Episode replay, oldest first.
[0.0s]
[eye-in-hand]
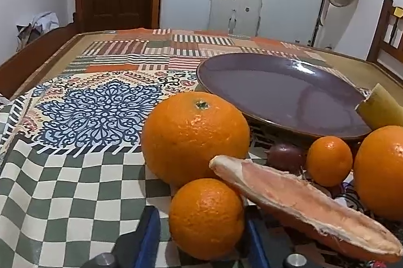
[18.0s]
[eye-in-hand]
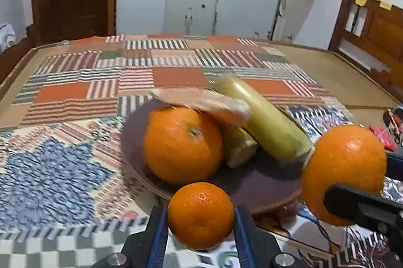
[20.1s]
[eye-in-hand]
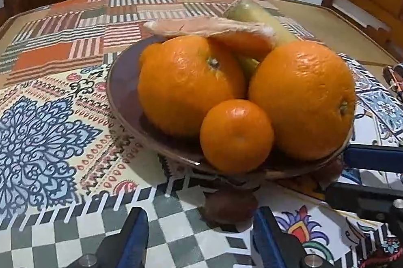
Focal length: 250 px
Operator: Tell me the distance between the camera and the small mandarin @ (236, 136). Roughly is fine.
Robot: 0.11 meters
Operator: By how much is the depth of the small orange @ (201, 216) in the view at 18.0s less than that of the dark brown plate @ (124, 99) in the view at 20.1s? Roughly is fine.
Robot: 0.05 meters
